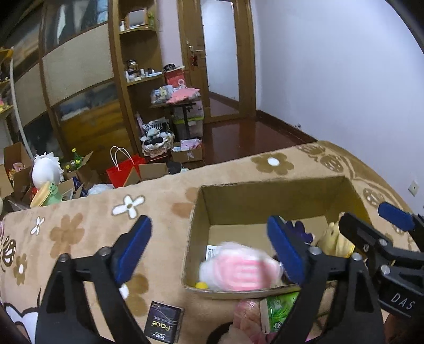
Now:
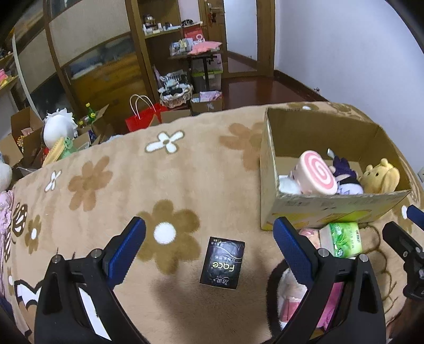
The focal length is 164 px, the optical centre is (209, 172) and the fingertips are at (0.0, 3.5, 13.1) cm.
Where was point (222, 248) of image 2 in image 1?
[160, 311]
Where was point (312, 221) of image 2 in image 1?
[246, 296]
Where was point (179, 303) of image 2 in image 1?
out of view
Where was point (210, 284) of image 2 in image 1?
[150, 337]
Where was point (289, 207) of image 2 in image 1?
[201, 291]
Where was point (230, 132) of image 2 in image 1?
[186, 198]
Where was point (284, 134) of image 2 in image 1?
[224, 206]
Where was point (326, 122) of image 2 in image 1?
[273, 188]
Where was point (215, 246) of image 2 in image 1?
[154, 309]
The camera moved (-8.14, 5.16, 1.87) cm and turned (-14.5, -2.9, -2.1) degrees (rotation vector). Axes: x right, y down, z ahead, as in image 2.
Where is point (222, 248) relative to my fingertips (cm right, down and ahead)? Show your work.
Match in image 1: (160, 311)
Lens distortion: too large to triangulate
Depth ~ 18.5 cm
Right of the camera ~ 1.5 cm
Down from the camera ~ 9.2 cm
From the fingertips = (right, down, depth) - fingertips = (1.5, 9.2, 18.5) - (0.0, 3.5, 13.1) = (1.5, 5.7, 5.4) cm
If I closed now, would that point be between the fingertips? no
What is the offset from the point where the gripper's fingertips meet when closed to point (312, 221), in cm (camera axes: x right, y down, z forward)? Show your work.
Match in image 1: (246, 296)
Lens distortion: too large to triangulate
Depth ~ 17.2 cm
Right of the camera ~ 13.1 cm
Down from the camera ~ 6.2 cm
From the fingertips = (right, down, depth) - fingertips = (13.1, 6.2, 17.2) - (0.0, 3.5, 13.1) = (13.1, 2.7, 4.1) cm
If I closed now, would that point be between the fingertips? no
